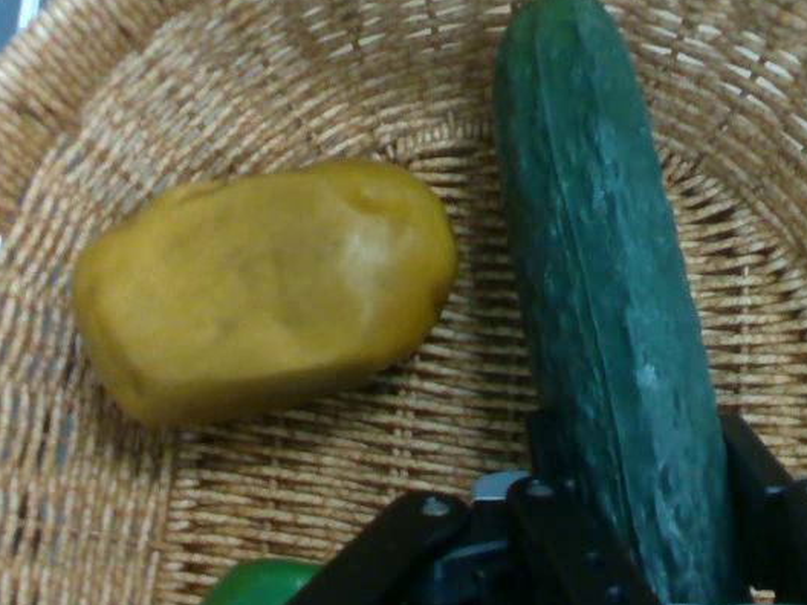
<question>I'm curious how long the yellow potato-like vegetable is. Reply in plain English.</question>
<answer>The object referred to as the yellow potato-like vegetable is roughly 3.5 in long.</answer>
<question>What would you say the width of the yellow potato-like vegetable is? Reply in plain English.</question>
<answer>The width of the yellow potato-like vegetable is 2.1 in.</answer>
<question>How far into the scene is the yellow potato-like vegetable, counting from the camera? Reply in plain English.</question>
<answer>From the lens, the yellow potato-like vegetable is about 8.1 in away.</answer>
